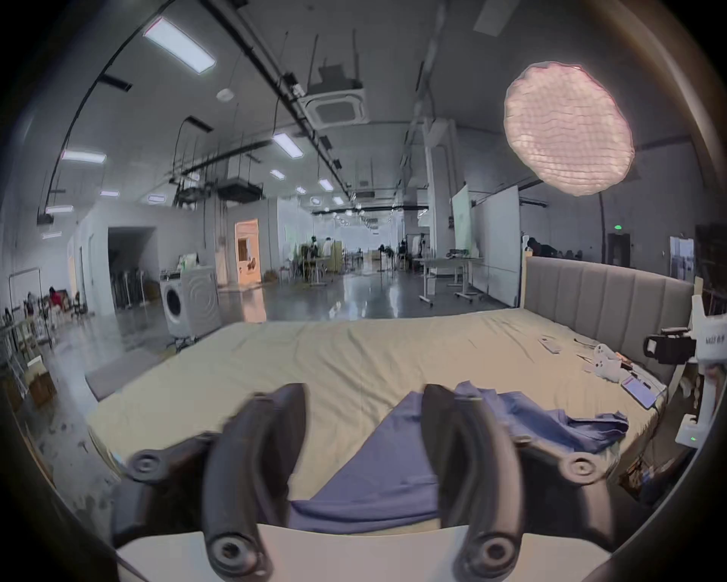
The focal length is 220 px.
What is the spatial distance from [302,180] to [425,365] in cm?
867.2

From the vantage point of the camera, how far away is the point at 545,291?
970 mm

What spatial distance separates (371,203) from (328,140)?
118.83 inches

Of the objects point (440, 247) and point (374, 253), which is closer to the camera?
point (440, 247)

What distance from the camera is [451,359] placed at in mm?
730

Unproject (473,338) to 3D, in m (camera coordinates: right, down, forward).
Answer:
(0.492, 0.211, 0.878)

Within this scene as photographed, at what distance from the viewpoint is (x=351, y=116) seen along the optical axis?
289.1 centimetres

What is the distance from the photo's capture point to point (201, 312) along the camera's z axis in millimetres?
2175

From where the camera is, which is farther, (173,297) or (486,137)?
(486,137)

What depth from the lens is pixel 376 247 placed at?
314.87 inches

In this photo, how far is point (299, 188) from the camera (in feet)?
25.20

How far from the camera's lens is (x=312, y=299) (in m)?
4.29

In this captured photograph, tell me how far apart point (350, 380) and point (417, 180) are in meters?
8.09

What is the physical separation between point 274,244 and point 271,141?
3.74 m

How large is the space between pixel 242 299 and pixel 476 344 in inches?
197.44

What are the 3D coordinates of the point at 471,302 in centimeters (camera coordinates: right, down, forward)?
(180.7, 17.7, 332.5)

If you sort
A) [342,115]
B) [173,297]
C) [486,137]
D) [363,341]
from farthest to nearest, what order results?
[486,137], [342,115], [173,297], [363,341]

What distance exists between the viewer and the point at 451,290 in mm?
4345

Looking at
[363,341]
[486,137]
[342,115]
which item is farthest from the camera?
[486,137]

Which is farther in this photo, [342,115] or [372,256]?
[372,256]

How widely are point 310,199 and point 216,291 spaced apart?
6598mm

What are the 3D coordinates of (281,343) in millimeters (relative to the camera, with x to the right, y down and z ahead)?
(-380, 241, 937)

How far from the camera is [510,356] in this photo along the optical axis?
0.68 meters
